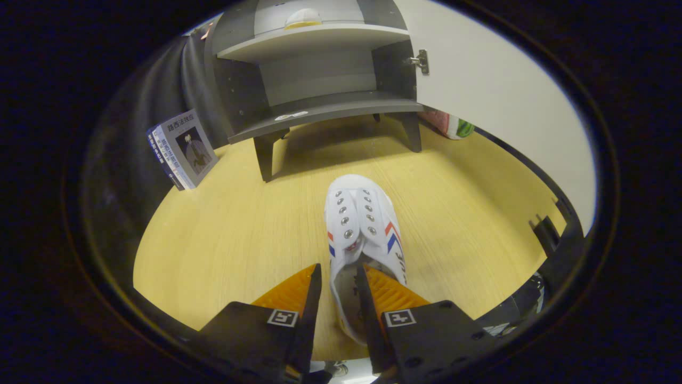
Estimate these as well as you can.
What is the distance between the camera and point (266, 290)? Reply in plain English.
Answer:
6.4 inches or so.
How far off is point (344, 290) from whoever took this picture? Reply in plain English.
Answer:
Estimated at 4.8 inches.
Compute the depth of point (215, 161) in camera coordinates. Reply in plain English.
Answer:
About 18.0 inches.
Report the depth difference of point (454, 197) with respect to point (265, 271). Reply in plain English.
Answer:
My estimate is 2.6 inches.
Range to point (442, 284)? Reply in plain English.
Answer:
Roughly 5.9 inches.
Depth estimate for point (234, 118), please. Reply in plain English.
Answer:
Depth: 8.6 inches.
